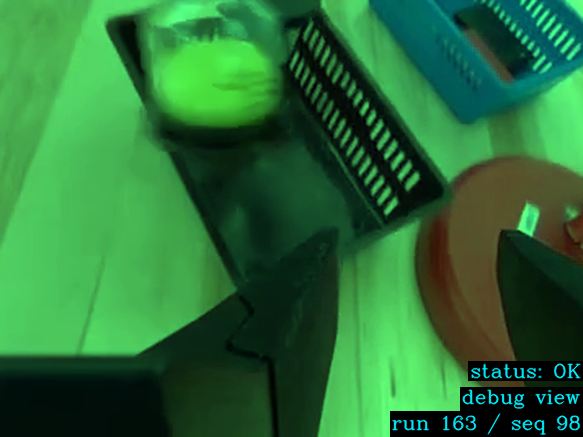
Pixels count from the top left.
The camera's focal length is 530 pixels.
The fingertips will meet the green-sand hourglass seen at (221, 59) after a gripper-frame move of 7.5 cm left, 1.6 cm up and 13.4 cm forward.
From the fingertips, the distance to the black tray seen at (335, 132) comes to 20.7 cm.
